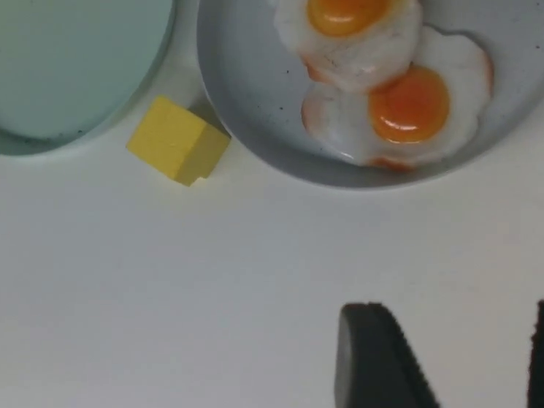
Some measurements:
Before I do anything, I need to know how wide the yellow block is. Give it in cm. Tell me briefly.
Roughly 4.6 centimeters.

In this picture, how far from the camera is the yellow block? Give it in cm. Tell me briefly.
33.7 centimeters from the camera.

